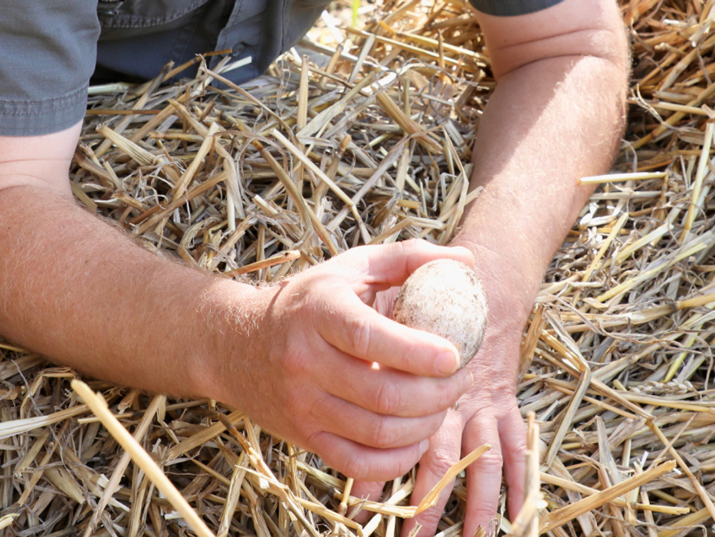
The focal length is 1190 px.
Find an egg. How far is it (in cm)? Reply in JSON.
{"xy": [444, 304], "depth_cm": 75.5}
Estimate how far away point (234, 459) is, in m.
0.88
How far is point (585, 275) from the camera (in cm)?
106.9
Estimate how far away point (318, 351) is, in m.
0.75
